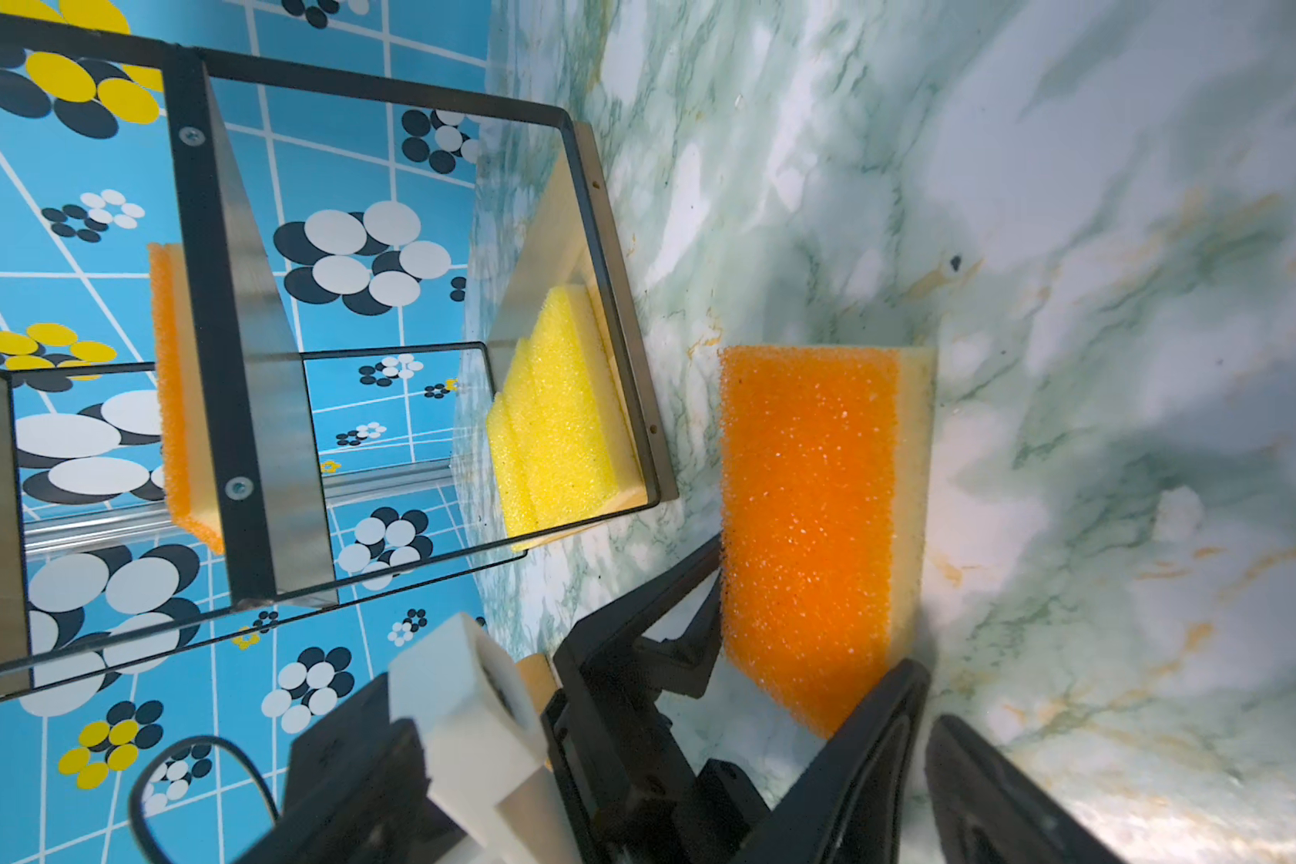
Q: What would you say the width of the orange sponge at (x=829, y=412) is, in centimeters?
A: Looks like 6.3 centimeters.
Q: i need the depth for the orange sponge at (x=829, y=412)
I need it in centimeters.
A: Roughly 13.9 centimeters.
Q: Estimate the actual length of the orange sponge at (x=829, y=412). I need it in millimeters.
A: It comes to about 113 millimeters.
